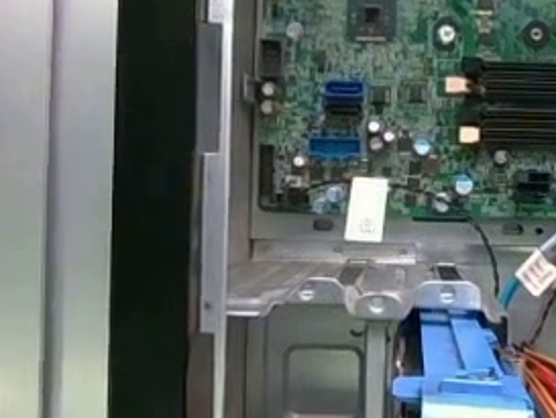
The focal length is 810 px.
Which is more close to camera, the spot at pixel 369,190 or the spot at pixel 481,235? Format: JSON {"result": "spot at pixel 369,190"}
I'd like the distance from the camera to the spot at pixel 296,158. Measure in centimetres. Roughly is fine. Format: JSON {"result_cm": 34}
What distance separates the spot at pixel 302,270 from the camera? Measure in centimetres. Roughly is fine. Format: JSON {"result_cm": 31}
